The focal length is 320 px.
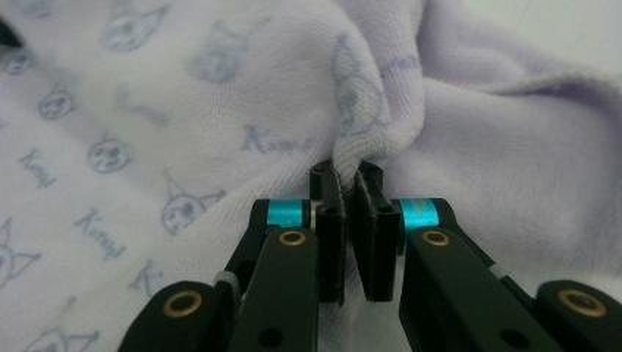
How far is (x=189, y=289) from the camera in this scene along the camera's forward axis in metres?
0.057

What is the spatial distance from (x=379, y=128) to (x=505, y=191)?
44mm

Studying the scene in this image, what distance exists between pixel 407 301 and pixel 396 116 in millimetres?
54

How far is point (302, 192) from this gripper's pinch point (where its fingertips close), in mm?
12

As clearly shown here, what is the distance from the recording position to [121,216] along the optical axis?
0.126 meters

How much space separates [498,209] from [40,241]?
16.3 centimetres

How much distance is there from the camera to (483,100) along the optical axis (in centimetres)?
11.0

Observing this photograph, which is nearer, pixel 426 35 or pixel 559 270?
pixel 559 270

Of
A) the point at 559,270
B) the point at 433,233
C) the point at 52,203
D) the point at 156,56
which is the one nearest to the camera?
the point at 433,233

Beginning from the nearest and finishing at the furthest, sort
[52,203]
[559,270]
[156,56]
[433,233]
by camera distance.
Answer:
[433,233] < [559,270] < [52,203] < [156,56]

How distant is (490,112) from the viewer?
0.107 metres

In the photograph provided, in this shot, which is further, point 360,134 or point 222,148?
point 222,148

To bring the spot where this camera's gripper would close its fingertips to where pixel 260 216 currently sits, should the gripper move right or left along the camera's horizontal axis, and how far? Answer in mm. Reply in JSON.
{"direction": "left", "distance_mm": 22}

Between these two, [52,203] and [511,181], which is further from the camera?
[52,203]

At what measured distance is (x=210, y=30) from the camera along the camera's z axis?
15.6 centimetres

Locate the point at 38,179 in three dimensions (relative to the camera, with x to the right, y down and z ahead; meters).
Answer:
(-0.120, 0.002, 0.140)

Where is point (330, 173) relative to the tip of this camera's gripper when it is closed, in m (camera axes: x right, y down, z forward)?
(-0.003, -0.007, -0.015)

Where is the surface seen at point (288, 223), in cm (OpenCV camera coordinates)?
(-0.6, 1.3, 8.3)

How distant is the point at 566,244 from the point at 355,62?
83mm

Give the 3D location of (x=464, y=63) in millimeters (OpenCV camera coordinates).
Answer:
(68, -49, 140)

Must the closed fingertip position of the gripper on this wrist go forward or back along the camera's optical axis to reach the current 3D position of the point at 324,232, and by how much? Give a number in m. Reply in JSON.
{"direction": "back", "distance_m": 0.033}

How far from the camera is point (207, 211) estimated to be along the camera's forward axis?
113 mm

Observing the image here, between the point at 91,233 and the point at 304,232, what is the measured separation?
0.319ft

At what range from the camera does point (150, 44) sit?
162mm

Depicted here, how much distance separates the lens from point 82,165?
0.145m

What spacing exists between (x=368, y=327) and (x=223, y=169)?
7.8cm

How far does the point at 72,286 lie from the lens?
107mm
